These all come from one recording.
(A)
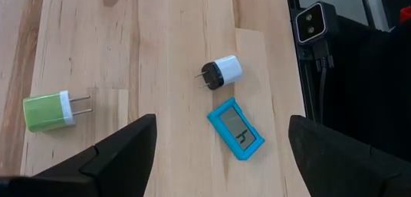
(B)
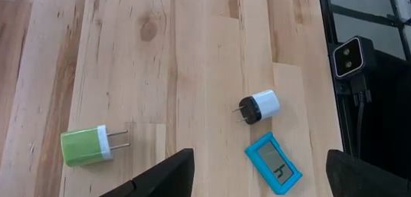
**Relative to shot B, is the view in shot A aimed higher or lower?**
lower

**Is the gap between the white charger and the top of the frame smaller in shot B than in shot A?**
no

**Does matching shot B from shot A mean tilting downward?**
no

